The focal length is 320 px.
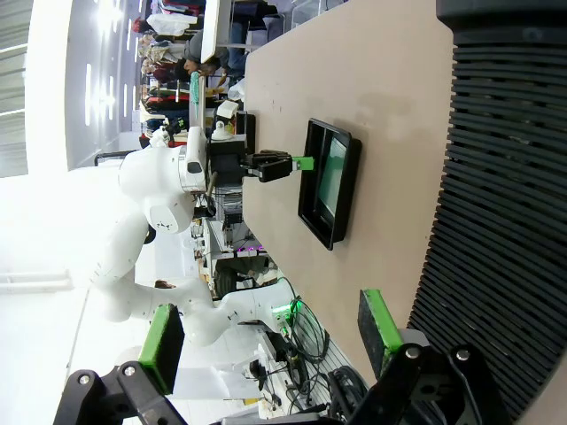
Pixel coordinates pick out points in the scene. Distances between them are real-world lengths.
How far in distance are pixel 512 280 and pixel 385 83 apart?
0.936 feet

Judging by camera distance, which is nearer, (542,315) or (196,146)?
(542,315)

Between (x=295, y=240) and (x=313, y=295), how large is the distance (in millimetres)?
135

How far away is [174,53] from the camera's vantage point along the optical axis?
460.9 cm

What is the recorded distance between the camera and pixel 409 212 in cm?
36.6

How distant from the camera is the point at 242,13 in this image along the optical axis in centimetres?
257.9

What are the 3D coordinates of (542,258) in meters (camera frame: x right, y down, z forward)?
(0.199, 0.029, 0.190)

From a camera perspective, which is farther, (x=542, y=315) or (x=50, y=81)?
(x=50, y=81)

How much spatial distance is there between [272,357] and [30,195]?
4.075m

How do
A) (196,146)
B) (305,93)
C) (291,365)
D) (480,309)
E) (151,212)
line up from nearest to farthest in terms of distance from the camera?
1. (480,309)
2. (196,146)
3. (151,212)
4. (305,93)
5. (291,365)

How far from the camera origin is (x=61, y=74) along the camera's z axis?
3062 mm

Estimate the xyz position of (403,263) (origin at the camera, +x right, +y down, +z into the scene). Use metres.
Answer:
(0.149, 0.054, 0.383)

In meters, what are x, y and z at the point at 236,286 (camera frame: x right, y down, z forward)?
(-0.543, 0.747, 3.553)

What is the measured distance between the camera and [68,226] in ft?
12.132

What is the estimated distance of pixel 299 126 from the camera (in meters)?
0.649

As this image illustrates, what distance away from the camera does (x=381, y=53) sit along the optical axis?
375 mm

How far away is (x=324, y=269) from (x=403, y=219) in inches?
9.60

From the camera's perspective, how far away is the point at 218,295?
3.203 metres

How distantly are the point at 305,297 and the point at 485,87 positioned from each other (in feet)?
1.835

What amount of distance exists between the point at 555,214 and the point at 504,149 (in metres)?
0.069

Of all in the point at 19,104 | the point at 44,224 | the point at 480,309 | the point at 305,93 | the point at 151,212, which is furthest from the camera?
the point at 44,224

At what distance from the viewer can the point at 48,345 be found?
2.884 metres

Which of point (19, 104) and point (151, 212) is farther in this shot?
point (19, 104)
